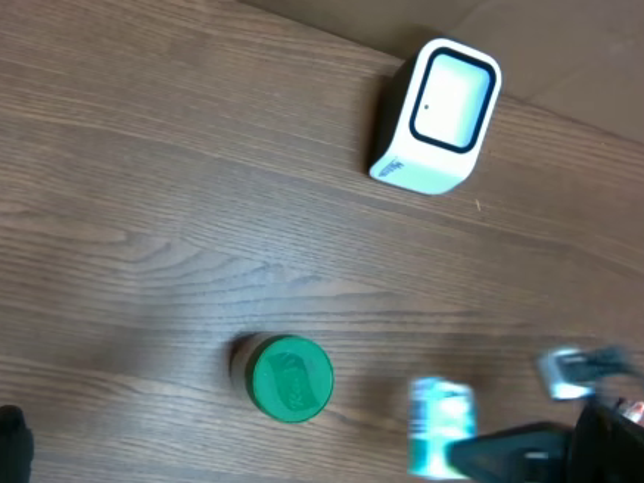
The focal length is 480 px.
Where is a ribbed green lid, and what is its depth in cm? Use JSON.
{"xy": [289, 374], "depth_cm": 36.6}
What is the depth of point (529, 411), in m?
0.521
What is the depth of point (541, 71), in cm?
50.7
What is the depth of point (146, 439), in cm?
41.4
